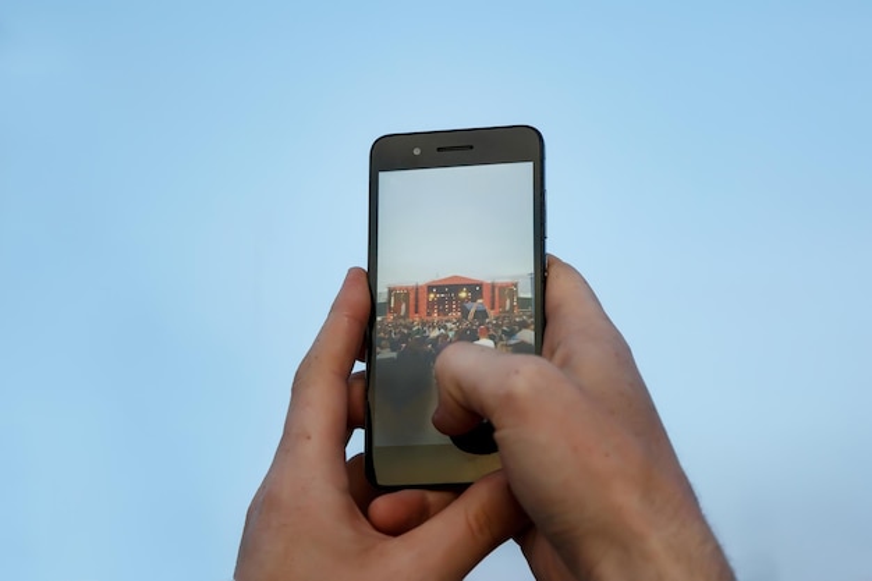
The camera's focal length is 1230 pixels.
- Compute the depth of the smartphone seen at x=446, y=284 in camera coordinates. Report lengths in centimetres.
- Its depth is about 49.8 cm.
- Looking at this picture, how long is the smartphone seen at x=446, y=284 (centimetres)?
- I'd guess 14.6 cm.
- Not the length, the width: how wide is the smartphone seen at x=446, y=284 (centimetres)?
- Around 7.0 cm across.
